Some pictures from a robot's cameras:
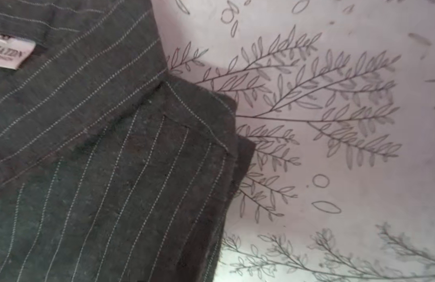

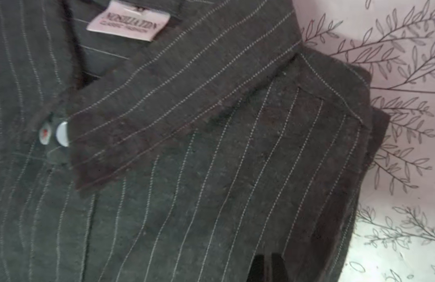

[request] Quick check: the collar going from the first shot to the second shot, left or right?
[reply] Right.
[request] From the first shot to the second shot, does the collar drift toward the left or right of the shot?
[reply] Right.
